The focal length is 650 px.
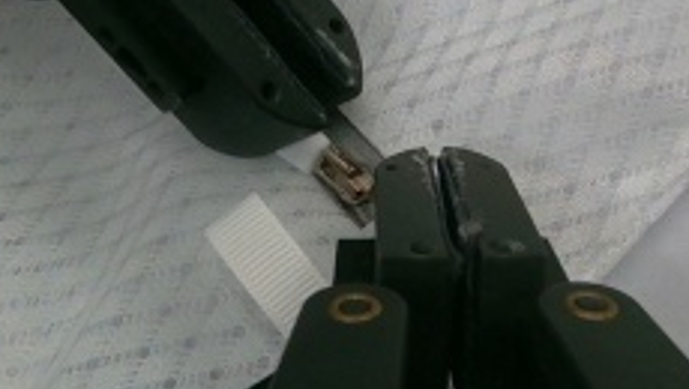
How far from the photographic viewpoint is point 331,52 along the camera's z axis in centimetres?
11.0

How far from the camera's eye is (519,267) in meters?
0.071

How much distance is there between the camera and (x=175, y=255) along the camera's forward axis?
12.2 cm

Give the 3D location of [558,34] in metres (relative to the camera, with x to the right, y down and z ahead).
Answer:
(0.041, -0.030, 0.120)

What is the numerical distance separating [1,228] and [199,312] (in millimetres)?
57

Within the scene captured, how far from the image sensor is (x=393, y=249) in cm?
7.5

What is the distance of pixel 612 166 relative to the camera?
10.7 centimetres

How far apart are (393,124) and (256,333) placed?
0.046 metres

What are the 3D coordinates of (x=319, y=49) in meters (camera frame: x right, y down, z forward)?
(-0.004, -0.024, 0.110)

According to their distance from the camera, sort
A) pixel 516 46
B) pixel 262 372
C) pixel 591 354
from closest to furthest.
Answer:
pixel 591 354 < pixel 262 372 < pixel 516 46

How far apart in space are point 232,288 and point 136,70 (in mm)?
38

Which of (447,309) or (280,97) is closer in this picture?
(447,309)

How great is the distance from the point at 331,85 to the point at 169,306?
4.6 cm

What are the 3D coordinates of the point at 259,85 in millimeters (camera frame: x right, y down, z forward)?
(-13, -17, 101)

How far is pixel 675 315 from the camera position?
0.097m

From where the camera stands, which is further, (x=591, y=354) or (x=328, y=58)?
(x=328, y=58)

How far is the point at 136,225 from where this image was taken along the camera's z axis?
0.424 ft

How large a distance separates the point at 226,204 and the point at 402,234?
0.179ft

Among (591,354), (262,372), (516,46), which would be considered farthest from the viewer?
(516,46)

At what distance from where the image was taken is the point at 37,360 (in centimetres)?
11.6

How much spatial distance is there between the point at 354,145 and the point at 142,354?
0.159 feet

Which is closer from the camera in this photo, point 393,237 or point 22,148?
point 393,237

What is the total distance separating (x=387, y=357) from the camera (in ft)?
0.199
